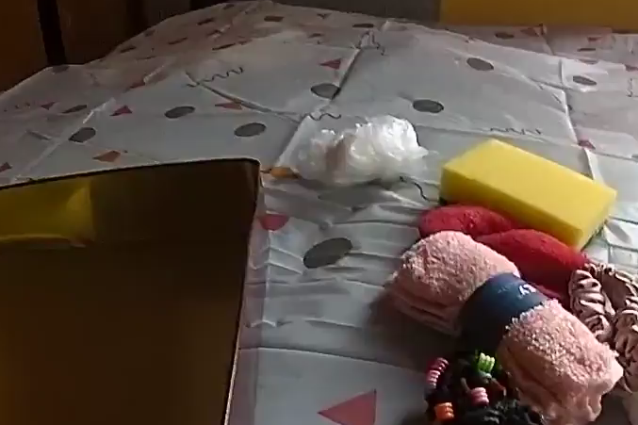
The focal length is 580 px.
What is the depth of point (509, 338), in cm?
25.0
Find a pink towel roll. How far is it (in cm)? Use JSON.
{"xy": [557, 367], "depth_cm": 23.3}
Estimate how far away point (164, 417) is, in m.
0.248
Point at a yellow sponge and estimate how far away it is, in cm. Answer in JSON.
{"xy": [547, 196], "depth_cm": 34.7}
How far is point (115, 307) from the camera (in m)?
0.305
